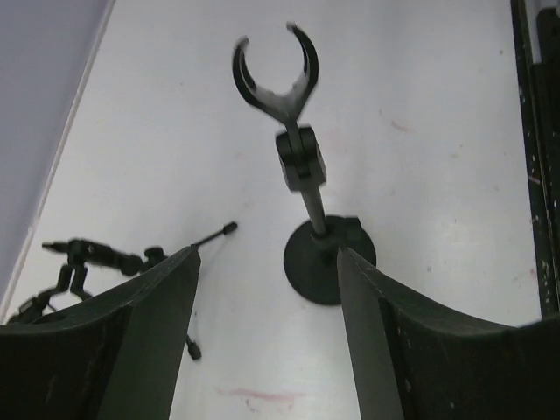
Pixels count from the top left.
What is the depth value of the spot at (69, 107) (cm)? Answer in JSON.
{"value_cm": 61.2}
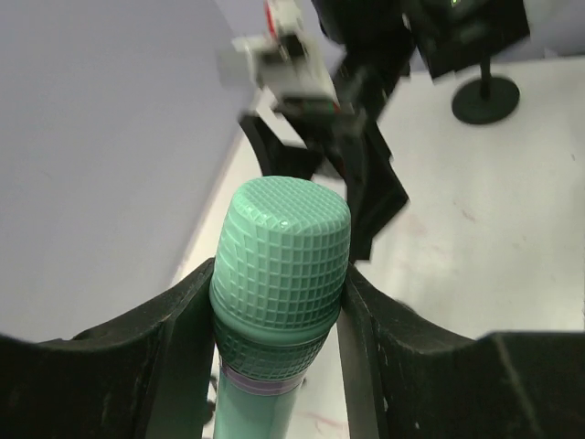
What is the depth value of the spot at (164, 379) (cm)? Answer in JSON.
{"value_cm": 7.5}
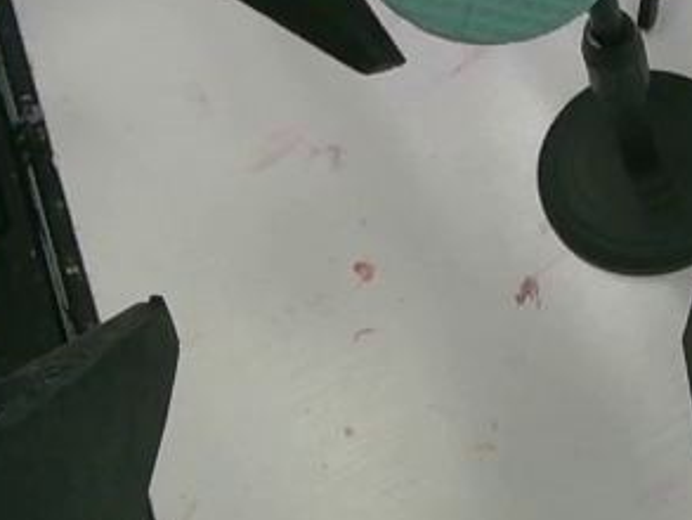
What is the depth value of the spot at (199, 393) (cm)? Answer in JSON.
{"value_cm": 53.2}
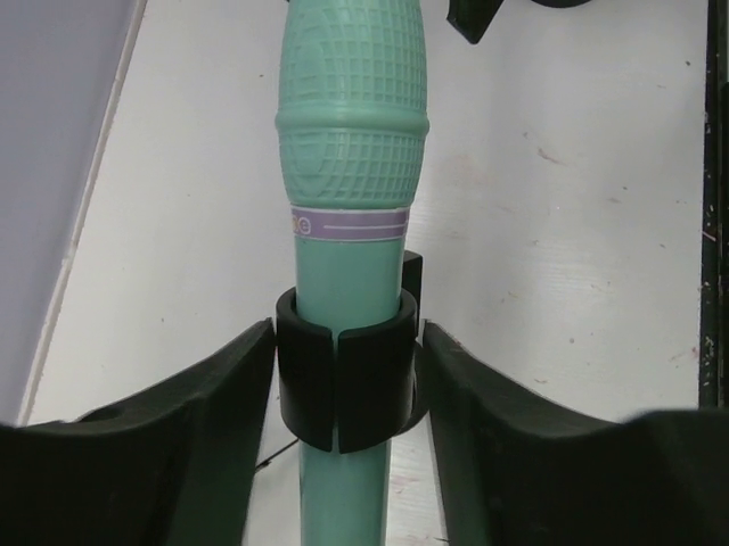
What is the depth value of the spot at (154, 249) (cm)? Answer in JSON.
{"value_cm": 53.4}
